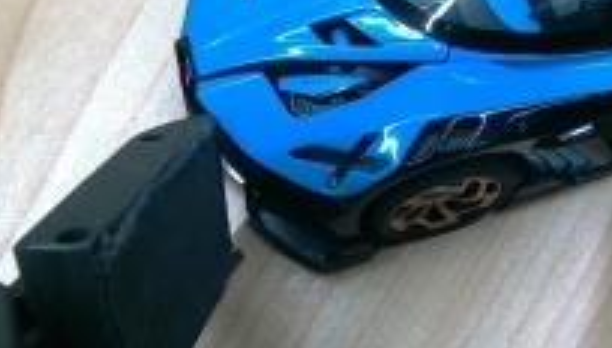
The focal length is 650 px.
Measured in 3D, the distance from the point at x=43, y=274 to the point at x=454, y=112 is 0.048 metres.
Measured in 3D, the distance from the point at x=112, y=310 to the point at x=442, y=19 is 0.051 metres.
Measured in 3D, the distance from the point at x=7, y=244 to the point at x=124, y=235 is 0.054 metres.
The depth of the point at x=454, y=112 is 0.080 metres.
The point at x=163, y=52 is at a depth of 0.125 metres.
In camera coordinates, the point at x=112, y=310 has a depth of 0.065 metres.
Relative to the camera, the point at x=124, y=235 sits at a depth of 0.067 metres.
